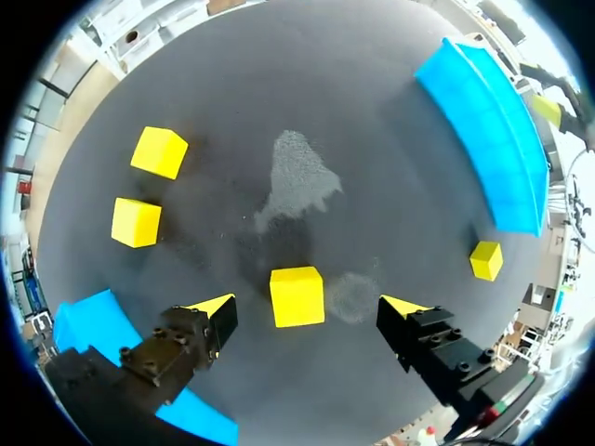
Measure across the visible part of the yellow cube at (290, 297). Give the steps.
Real size ≈ 2.9 cm
Opposite edges: (272, 299), (323, 294)
Size in pixels = sqrt((323 - 272)^2 + (299 - 294)^2) = 51 px
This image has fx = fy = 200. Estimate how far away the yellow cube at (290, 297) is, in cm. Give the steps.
Depth = focal length * real size / size in pixels = 200 * 2.9 / 51 = 11.4 cm
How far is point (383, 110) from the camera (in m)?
0.143
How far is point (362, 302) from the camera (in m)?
0.144
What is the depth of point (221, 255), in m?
0.130
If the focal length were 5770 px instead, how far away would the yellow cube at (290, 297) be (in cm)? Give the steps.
Depth = focal length * real size / size in pixels = 5770 * 2.9 / 51 = 328.1 cm
